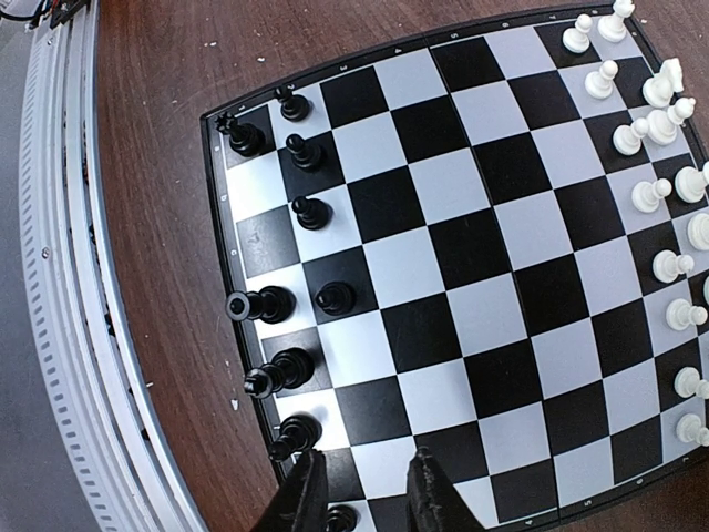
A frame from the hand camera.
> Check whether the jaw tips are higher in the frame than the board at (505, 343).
No.
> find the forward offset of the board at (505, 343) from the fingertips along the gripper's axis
0.070 metres from the fingertips.
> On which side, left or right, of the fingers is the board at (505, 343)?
Right, no doubt.
